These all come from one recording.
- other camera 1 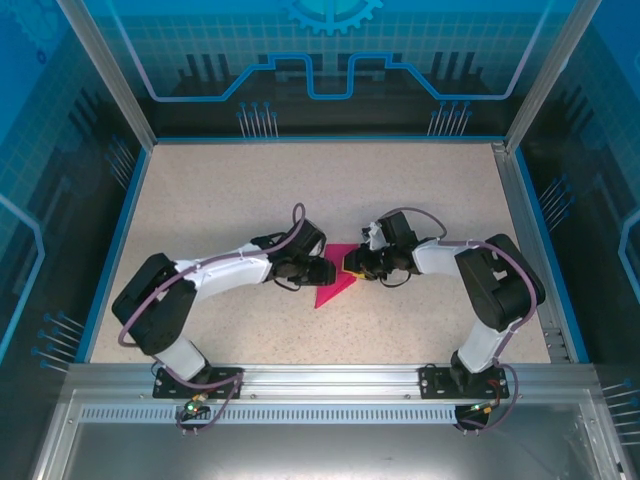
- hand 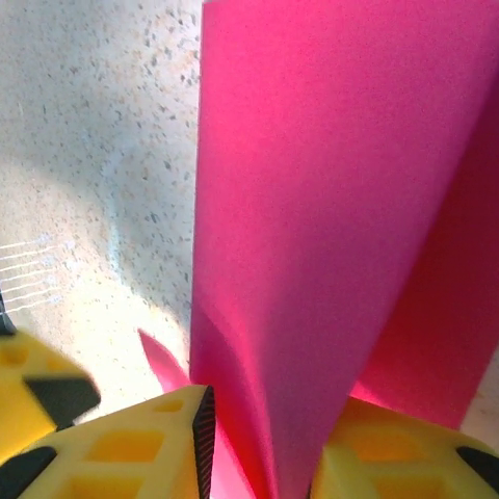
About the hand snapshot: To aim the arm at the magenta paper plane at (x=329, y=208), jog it 16 mm right and 43 mm up.
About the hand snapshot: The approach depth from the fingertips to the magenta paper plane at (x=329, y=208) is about 13 mm.
